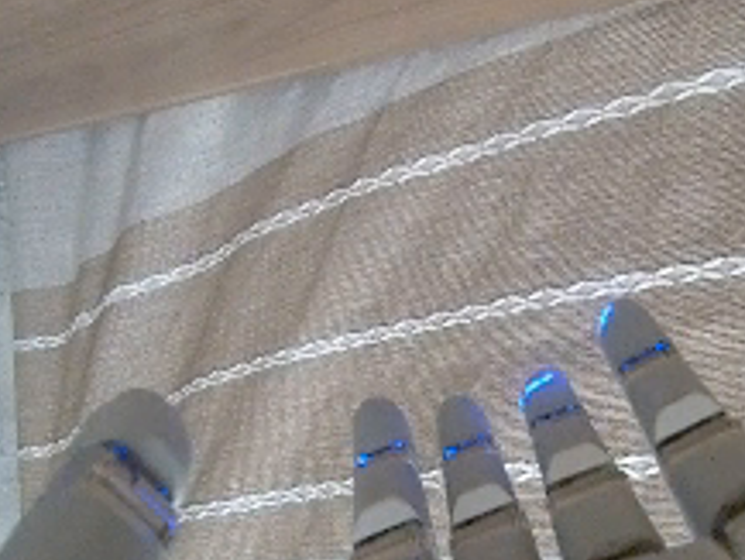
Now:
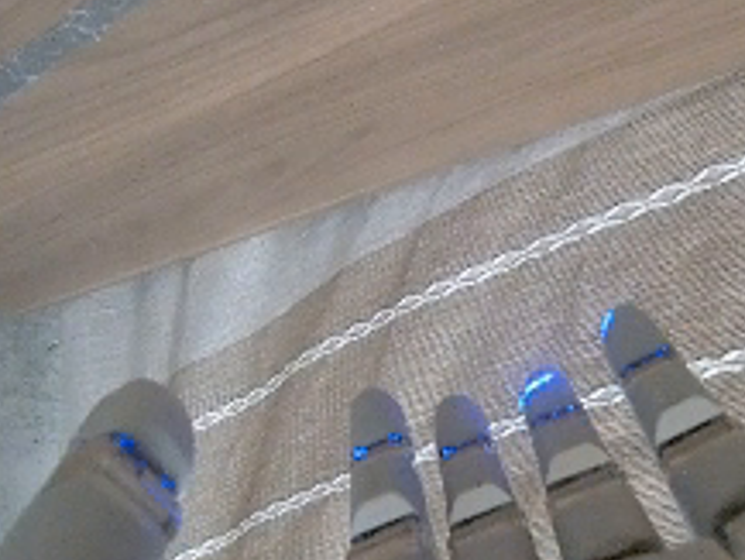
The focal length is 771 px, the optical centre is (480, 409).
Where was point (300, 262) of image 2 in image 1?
[258, 131]
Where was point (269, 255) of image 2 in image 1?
[227, 120]
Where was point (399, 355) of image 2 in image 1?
[350, 237]
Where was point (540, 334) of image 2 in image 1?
[489, 231]
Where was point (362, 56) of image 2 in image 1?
out of view
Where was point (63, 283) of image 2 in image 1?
[11, 123]
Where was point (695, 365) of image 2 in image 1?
[629, 277]
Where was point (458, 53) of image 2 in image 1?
out of view
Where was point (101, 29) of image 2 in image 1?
out of view
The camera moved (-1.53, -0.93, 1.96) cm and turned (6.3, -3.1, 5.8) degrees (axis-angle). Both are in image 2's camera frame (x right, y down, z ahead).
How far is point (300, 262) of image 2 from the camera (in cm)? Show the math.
In image 1: (258, 131)
Lens distortion: small, but non-square pixels can throw off triangulation
Estimated depth ≈ 67.3 cm
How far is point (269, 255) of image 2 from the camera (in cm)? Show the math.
In image 1: (227, 120)
Lens distortion: small, but non-square pixels can throw off triangulation
Estimated depth ≈ 69.2 cm
